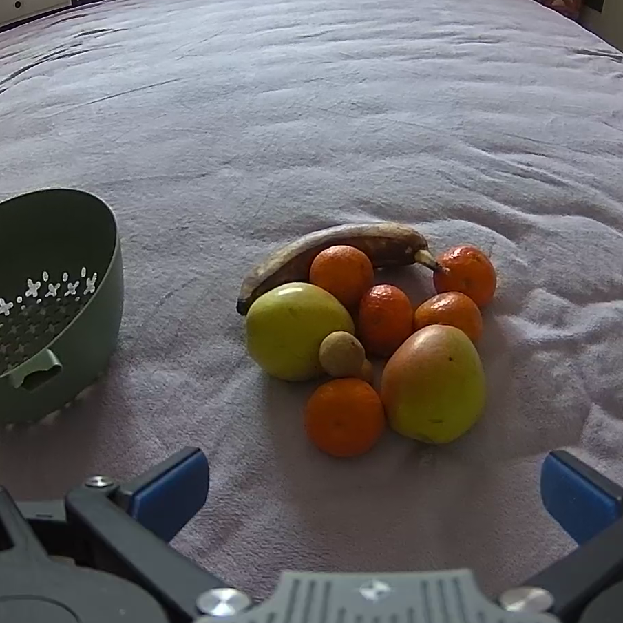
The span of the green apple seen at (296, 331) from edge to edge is 50 mm.
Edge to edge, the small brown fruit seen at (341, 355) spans 28 mm.
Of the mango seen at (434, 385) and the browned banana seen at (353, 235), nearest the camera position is the mango.
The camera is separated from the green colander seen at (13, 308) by 375 mm.
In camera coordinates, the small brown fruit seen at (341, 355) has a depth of 303 mm.
